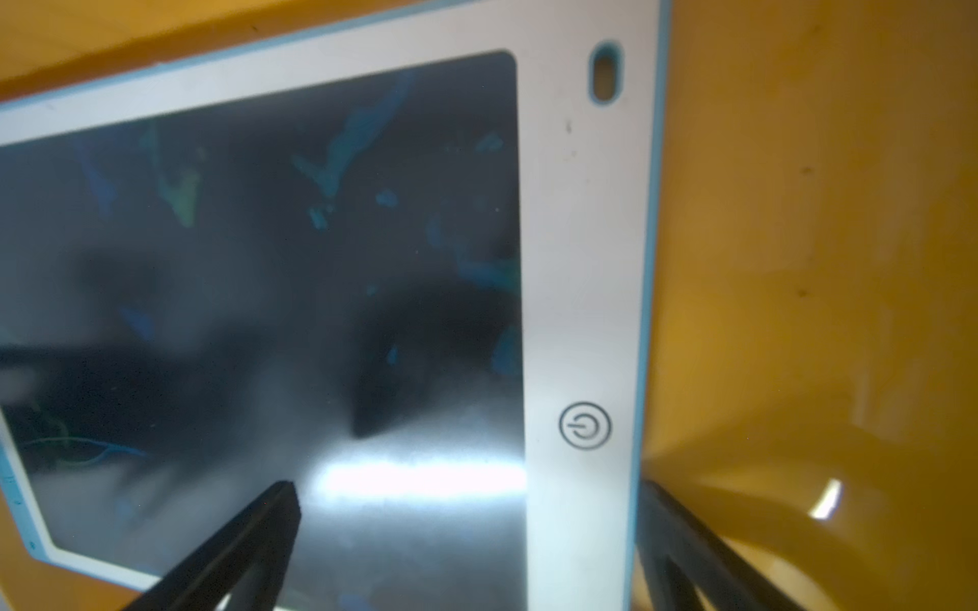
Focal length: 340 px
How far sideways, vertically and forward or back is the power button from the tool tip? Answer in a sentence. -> For the tool tip to get to the power button, move it 29mm to the right, 25mm up and 2mm forward.
